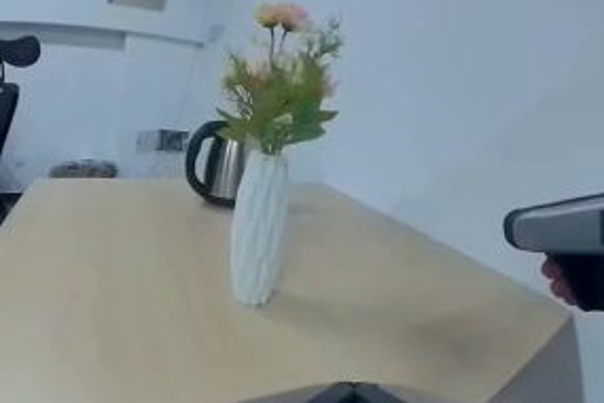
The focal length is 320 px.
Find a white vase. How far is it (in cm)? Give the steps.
Pixel: (261, 200)
Opposite edges: (231, 225), (284, 232)
Span in pixels = sqrt((284 - 231)^2 + (232 - 225)^2) = 53 px
Real span ≈ 6.6 cm
Distance from the camera = focal length * real span / span in pixels = 320 * 6.6 / 53 = 39.8 cm
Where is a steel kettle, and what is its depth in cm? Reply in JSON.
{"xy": [219, 185], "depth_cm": 77.0}
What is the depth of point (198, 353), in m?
0.323
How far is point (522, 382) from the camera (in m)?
0.415
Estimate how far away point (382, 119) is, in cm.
102.2
